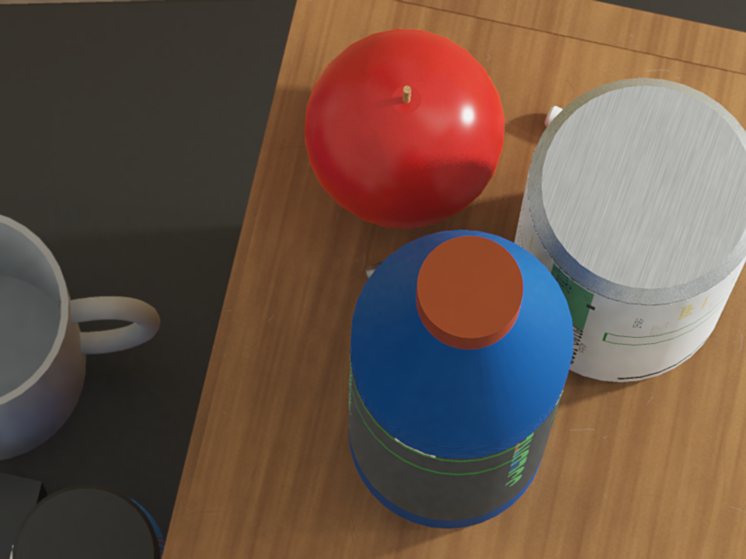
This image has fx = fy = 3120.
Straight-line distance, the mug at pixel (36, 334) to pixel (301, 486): 390 mm.
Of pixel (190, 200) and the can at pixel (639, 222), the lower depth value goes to the can at pixel (639, 222).
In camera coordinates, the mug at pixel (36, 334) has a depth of 1420 mm.
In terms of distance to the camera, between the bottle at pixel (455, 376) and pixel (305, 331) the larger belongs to pixel (305, 331).
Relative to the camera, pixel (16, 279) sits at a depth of 1426 mm.
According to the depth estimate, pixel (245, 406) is 1061 mm from the camera.
